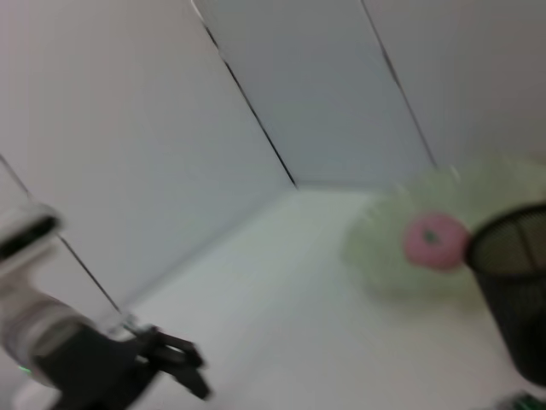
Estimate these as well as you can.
- closer to viewer the point at 319,361 vs the point at 501,291: the point at 501,291
- the point at 438,102 z distance from camera: 59.3 centimeters
- the point at 183,96 camera depth: 91.4 centimeters
- estimated depth of the point at 281,19: 72.7 centimeters
- sensor-to-point at 150,75 distance: 88.4 centimeters
- distance from camera to the point at 171,102: 90.6 centimeters
